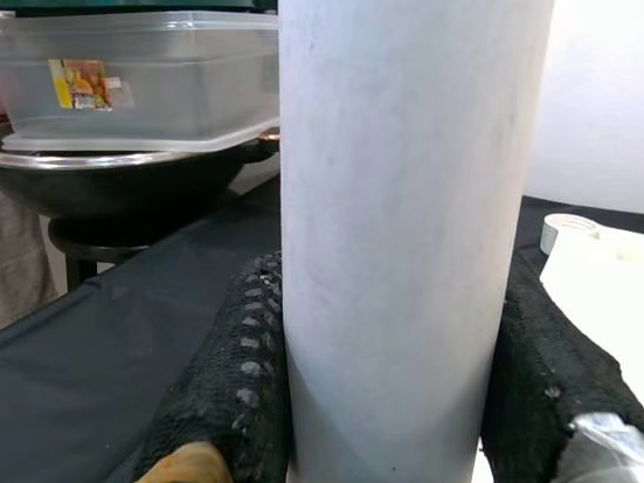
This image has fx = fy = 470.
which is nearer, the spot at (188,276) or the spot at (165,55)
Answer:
the spot at (188,276)
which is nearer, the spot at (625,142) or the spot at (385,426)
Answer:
the spot at (385,426)
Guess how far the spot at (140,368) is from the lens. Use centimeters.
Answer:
29.0 centimeters
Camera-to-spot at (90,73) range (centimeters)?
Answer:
50.4 centimeters
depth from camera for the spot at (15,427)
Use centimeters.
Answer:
25.0 centimeters
